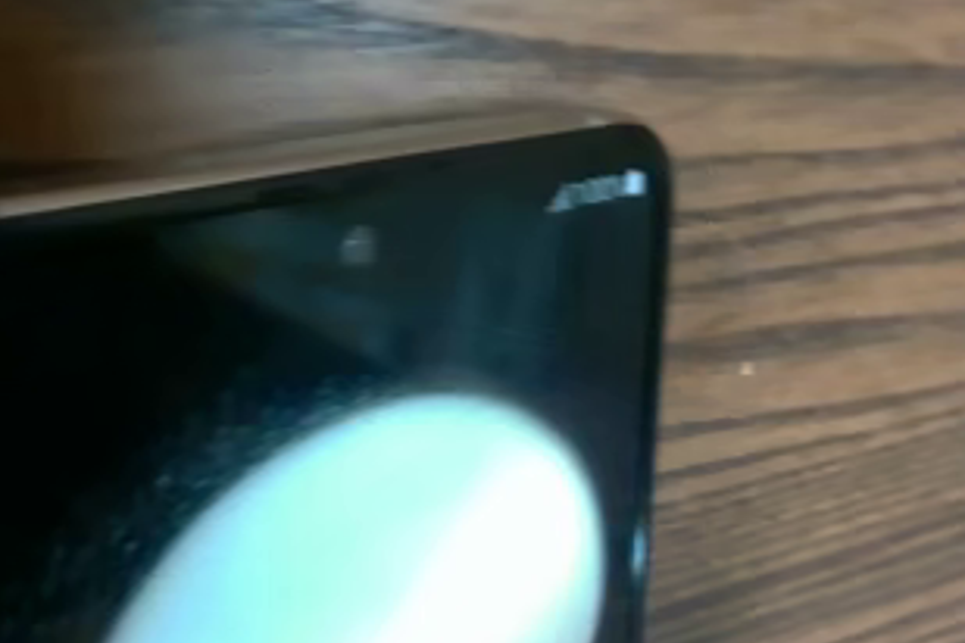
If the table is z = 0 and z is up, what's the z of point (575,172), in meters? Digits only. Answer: 0.000
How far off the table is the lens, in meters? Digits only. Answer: 0.090
